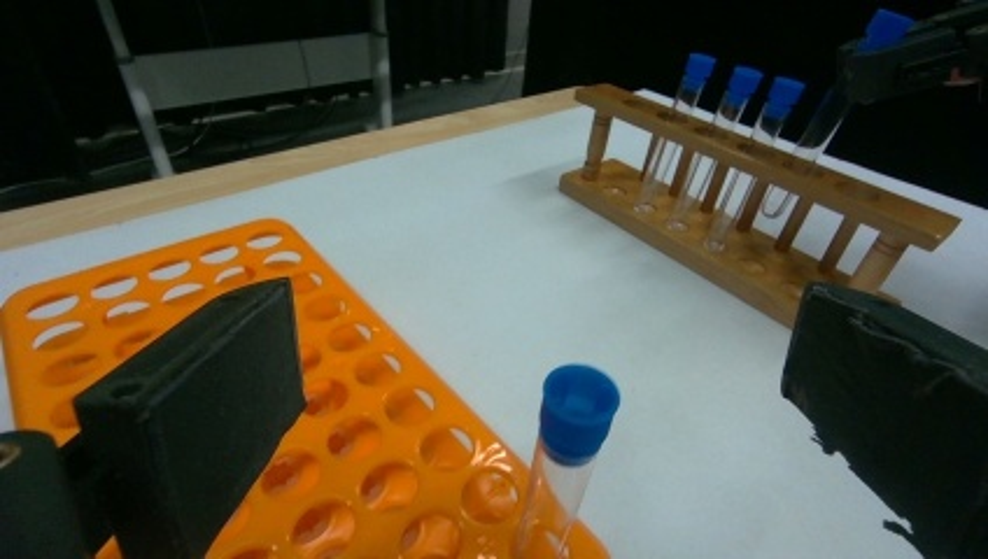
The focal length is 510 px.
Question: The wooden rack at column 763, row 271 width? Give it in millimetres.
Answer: Looks like 91 millimetres.

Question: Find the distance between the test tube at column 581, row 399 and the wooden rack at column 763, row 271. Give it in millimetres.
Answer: Around 276 millimetres, point to point.

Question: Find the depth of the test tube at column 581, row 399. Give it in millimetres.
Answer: Its depth is about 107 millimetres.

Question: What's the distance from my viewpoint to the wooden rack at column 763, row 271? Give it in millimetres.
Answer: I'd estimate 331 millimetres.

